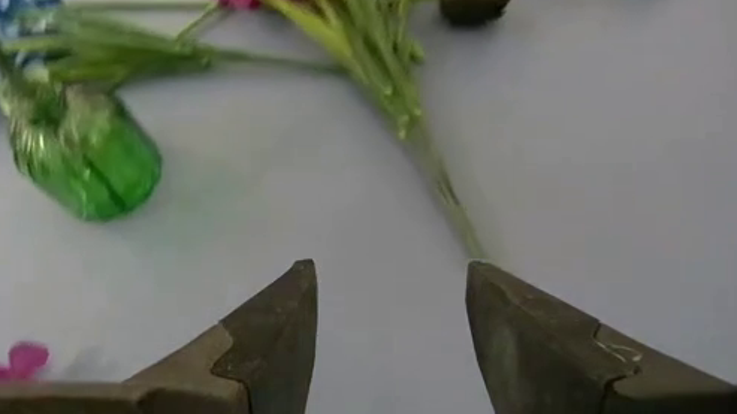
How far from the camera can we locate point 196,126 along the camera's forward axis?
0.988ft

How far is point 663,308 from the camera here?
0.785 ft

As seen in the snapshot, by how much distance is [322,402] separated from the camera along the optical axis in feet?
0.746

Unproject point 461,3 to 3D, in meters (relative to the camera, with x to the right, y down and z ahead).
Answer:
(0.059, -0.130, 0.309)

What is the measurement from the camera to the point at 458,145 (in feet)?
0.934

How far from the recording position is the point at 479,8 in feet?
1.012

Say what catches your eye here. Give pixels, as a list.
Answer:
- green glass vase (84, 154)

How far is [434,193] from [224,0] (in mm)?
199

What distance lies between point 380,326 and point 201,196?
0.421ft

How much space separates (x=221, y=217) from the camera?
0.894ft

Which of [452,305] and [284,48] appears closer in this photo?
[452,305]

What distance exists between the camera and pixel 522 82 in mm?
302

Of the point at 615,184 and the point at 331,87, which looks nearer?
the point at 615,184

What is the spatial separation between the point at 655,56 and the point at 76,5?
1.349 feet

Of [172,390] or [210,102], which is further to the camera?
[210,102]

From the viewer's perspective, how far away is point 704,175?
0.882 ft

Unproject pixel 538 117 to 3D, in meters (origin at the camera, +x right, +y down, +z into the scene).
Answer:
(0.101, -0.053, 0.291)

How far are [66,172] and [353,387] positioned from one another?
18.1cm
